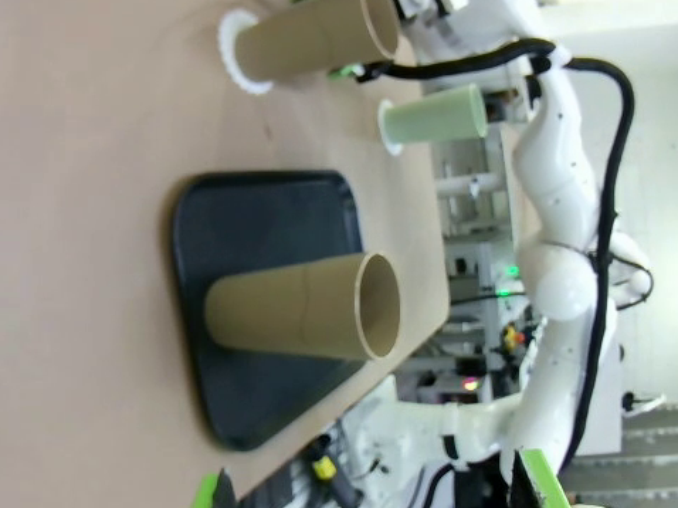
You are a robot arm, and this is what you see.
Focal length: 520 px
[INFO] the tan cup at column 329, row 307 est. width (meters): 0.070
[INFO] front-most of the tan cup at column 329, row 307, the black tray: tan cup
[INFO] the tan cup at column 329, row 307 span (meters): 0.169
